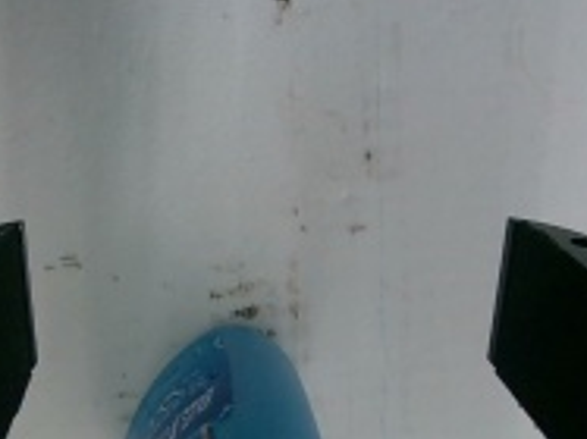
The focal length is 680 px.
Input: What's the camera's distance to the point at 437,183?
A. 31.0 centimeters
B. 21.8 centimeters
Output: A. 31.0 centimeters
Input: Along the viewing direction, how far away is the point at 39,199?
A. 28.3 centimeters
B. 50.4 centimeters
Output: A. 28.3 centimeters
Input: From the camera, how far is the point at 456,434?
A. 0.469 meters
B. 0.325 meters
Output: B. 0.325 meters
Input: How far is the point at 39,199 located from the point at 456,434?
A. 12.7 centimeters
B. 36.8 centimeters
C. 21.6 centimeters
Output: C. 21.6 centimeters
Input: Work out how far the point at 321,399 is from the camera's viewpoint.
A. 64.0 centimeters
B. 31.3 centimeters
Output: B. 31.3 centimeters
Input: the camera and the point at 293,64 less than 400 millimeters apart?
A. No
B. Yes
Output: B. Yes
